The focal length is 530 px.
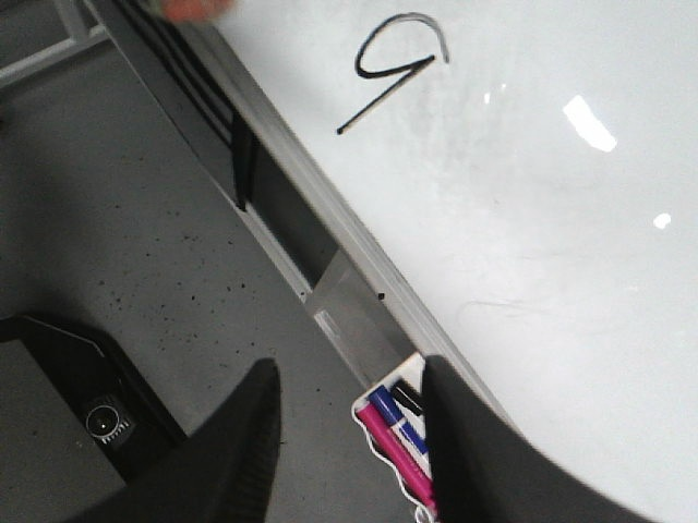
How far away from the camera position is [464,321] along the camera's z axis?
292 mm

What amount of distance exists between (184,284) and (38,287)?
0.27 metres

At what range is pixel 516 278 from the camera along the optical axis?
27.2 cm

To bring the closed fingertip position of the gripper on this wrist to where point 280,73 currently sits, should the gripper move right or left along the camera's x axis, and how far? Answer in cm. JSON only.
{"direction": "left", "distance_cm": 4.2}

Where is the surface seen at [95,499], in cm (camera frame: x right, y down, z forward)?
(-33.6, 32.6, 70.3)

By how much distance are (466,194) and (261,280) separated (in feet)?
2.87

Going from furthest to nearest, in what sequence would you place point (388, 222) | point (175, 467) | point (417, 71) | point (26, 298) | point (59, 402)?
point (26, 298) → point (59, 402) → point (388, 222) → point (417, 71) → point (175, 467)

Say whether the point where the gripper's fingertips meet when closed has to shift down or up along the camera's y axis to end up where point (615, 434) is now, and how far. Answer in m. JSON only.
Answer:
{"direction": "down", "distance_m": 0.060}

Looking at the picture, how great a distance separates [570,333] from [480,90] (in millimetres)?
127

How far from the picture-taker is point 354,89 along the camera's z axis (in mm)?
287

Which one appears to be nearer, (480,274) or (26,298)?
(480,274)

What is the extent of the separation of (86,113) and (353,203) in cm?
102.2

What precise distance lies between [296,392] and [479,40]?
0.92m

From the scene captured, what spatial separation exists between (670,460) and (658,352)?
0.184ft

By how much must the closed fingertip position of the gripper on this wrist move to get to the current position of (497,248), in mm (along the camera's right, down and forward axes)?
(73, -32, 156)

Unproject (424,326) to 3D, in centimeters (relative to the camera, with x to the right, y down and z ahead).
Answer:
(4.0, 4.3, 30.1)

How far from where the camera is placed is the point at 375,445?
434 mm

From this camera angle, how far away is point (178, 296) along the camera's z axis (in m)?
1.07

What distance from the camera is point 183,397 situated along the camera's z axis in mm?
1014

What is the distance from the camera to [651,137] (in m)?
0.23

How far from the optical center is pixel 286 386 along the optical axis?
41.99 inches

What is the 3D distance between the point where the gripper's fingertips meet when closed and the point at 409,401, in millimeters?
337

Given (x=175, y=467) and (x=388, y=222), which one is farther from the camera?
(x=388, y=222)

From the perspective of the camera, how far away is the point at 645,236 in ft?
0.79

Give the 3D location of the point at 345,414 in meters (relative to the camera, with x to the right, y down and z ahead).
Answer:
(-0.016, 0.331, 1.077)

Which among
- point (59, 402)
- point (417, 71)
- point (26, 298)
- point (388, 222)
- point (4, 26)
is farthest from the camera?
point (4, 26)
